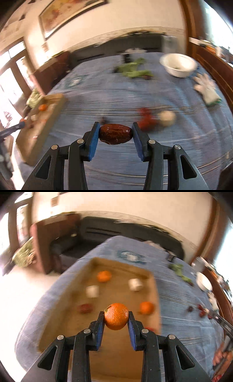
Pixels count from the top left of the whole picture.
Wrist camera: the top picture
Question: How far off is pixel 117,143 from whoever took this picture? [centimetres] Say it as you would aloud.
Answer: Eleven centimetres.

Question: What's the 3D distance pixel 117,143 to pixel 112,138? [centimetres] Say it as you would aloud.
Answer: One centimetre.

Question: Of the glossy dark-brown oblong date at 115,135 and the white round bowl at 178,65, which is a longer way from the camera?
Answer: The white round bowl.

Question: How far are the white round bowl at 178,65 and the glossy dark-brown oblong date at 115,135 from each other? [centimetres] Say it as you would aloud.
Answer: Thirty-nine centimetres.

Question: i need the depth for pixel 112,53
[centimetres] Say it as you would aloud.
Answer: One hundred twenty centimetres.

